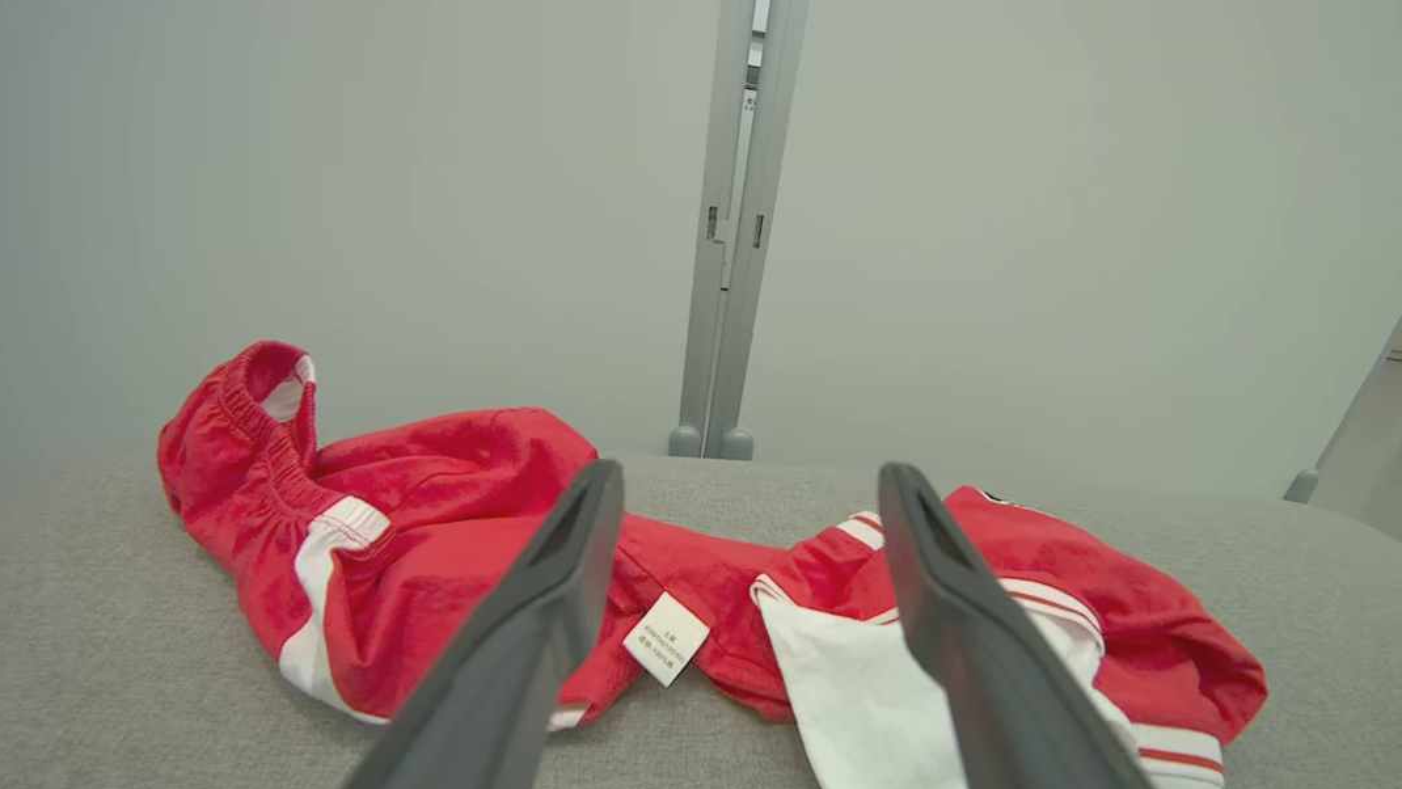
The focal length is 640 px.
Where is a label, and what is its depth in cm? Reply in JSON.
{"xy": [663, 641], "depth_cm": 25.9}
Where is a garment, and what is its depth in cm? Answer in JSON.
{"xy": [1158, 663], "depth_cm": 27.7}
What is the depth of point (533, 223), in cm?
67.1
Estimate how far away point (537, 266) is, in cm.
69.2
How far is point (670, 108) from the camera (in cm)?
64.0
